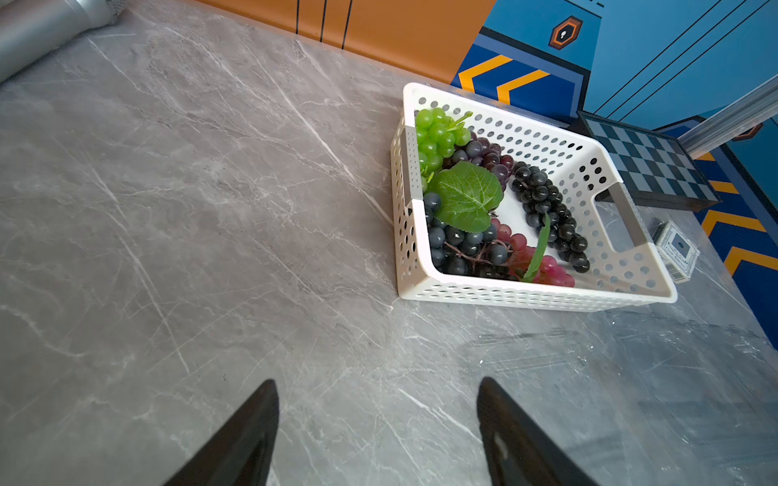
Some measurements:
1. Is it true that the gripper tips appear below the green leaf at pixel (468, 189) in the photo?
Yes.
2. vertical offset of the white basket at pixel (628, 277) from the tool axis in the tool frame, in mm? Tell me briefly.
It's 92 mm down in the gripper's frame.
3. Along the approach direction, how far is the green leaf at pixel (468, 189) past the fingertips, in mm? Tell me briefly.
Estimated 201 mm.
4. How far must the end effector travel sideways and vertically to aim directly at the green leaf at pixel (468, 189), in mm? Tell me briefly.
Slide 88 mm right and 7 mm up.
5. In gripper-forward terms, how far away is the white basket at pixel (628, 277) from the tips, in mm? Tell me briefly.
201 mm more.
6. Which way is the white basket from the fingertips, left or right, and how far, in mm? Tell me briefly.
Maybe 289 mm right.
